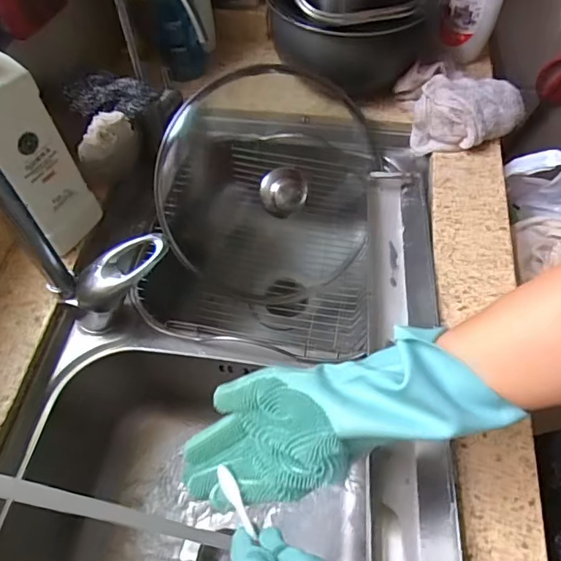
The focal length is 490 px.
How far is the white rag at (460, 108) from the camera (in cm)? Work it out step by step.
Edges: (396, 98), (522, 98)
Real span ≈ 16.8 cm
Span in the image = 522 - 396 = 126 px
Depth = focal length * real span / span in the image = 490 * 16.8 / 126 = 65.3 cm
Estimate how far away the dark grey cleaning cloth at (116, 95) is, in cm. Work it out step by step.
Edges: (63, 93), (159, 95)
Real span ≈ 11.7 cm
Span in the image = sqrt((159 - 63)^2 + (95 - 93)^2) = 96 px
Depth = focal length * real span / span in the image = 490 * 11.7 / 96 = 59.7 cm
